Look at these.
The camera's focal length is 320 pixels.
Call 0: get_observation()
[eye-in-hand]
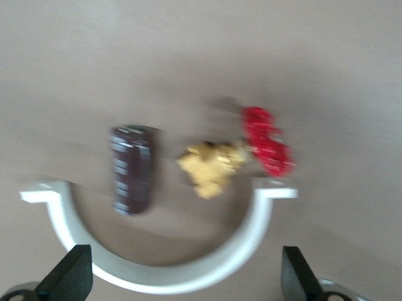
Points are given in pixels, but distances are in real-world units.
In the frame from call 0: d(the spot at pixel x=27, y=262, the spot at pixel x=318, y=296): 10.2 in
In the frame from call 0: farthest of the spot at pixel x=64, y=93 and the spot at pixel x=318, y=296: the spot at pixel x=64, y=93
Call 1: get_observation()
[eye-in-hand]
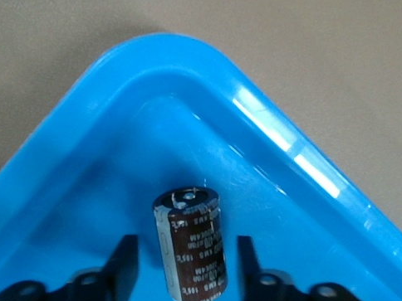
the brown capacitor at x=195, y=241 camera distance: 5.4 in
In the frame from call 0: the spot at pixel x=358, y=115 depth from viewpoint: 9.4 in
